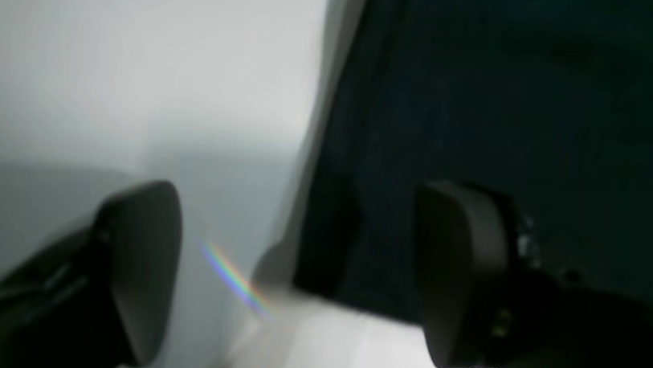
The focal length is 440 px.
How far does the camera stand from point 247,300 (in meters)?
0.126

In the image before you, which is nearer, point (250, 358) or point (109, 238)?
point (109, 238)

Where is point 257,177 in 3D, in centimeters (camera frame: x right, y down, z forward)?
(-2.1, -0.2, 13.0)

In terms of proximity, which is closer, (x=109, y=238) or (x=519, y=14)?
(x=109, y=238)

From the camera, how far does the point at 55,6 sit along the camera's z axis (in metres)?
0.115

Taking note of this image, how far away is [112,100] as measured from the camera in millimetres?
118

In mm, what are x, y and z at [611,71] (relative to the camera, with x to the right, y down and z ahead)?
(115, -45, 186)

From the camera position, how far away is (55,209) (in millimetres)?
111

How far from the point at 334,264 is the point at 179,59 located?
0.076 metres

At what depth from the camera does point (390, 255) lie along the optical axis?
0.140 meters

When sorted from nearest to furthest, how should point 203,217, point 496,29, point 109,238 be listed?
point 109,238, point 203,217, point 496,29

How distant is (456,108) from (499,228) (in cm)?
9.3

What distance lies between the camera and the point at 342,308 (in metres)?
0.134

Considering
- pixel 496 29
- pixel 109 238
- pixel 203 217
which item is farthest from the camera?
pixel 496 29

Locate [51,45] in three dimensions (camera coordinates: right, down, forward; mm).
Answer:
(-73, -36, 114)

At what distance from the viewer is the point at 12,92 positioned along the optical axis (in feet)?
0.360

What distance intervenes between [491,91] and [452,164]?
0.111 feet

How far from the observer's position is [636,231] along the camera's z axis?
17.8cm

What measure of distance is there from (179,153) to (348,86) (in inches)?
2.26

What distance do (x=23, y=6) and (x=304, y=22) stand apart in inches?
3.03

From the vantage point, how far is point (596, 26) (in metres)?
0.186

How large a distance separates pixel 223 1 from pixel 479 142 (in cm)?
10.0

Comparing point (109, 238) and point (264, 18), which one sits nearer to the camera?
point (109, 238)
